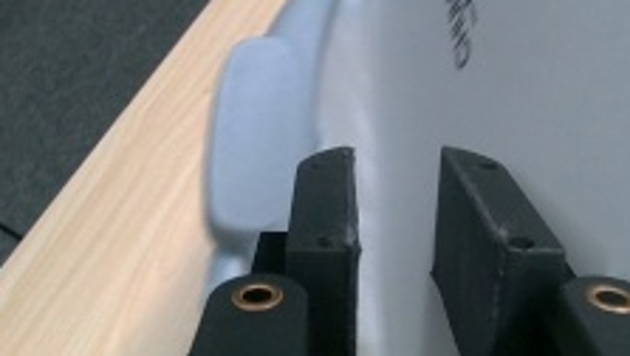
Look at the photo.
(1) Which is closest to the camera between the grey collar at (252, 145) and pixel (74, 134)?
Solution: grey collar at (252, 145)
(2) Determine the distance from pixel (543, 258) to the grey collar at (252, 145). In cm, please.
Solution: 11
(3) Estimate the true distance between pixel (357, 74) and pixel (241, 218). In cm, please.
Solution: 7
(4) What's the length of the vector from pixel (221, 55) to pixel (74, 134) in cm?
Solution: 93
(5) camera to pixel (125, 286) distance pls
In cm, please.
Solution: 43
